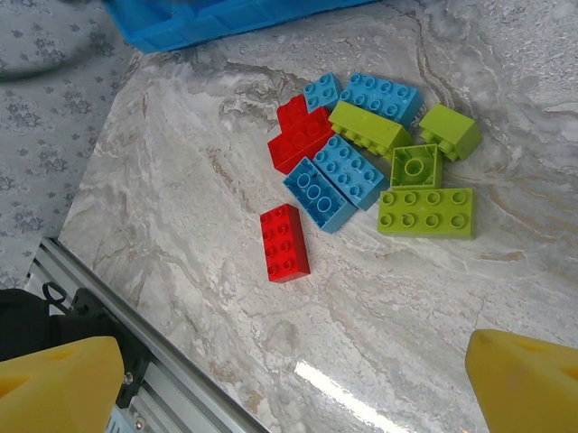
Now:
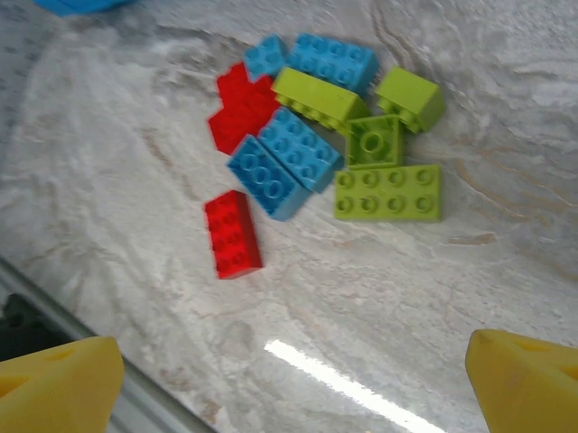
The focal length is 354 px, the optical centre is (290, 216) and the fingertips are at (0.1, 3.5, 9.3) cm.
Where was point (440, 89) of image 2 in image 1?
[477, 123]
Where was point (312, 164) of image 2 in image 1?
[360, 184]
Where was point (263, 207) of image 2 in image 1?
[314, 220]
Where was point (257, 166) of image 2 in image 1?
[311, 184]
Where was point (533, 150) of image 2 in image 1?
[561, 179]
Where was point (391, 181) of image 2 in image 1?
[430, 201]
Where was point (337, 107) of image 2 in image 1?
[384, 136]
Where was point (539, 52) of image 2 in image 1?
[568, 95]
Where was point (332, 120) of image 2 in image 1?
[379, 147]
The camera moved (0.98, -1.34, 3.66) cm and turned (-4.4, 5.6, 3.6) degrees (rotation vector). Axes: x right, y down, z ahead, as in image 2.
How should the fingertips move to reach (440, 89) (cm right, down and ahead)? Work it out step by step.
In image 1: (477, 123)
Lens distortion: small
With the camera's turn undone = (477, 123) rotated by (4.4, -5.6, -3.6) degrees = (432, 88)
Disparity in x = 432 - 440 = -8 px, too small to triangulate
Depth by eye ~ 22.5 cm
Right of the camera ~ 9.7 cm
Down from the camera ~ -8.2 cm
From the fingertips = (right, down, depth) - fingertips = (9.7, -8.2, 22.5) - (0.1, 3.5, 9.3) = (9.6, -11.7, 13.2) cm
If I closed now, would that point be between the fingertips? no
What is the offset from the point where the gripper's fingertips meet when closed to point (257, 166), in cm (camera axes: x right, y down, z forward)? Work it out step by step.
In image 1: (311, 184)
Lens distortion: small
With the camera's turn undone = (311, 184) rotated by (4.4, -5.6, -3.6) degrees = (273, 156)
Disparity in x = 273 - 257 = 16 px
Pixels from centre = 273 - 290 = -17 px
Depth = (focal length * move right - pixels from centre * move ahead) / disparity = (354 * 0.98 - (-17) * 3.66) / 16 = (346.92 - (-62.22)) / 16 = 409.14 / 16 = 25.6 cm
Right of the camera = (x - centre x) * depth / focal length = (257 - 290) * 25.6 / 354 = -2.4 cm
Down from the camera = (y - centre y) * depth / focal length = (166 - 216) * 25.6 / 354 = -3.6 cm
From the fingertips = (right, down, depth) - fingertips = (-2.4, -3.6, 25.6) - (0.1, 3.5, 9.3) = (-2.5, -7.1, 16.3) cm
If I closed now, would that point be between the fingertips? no
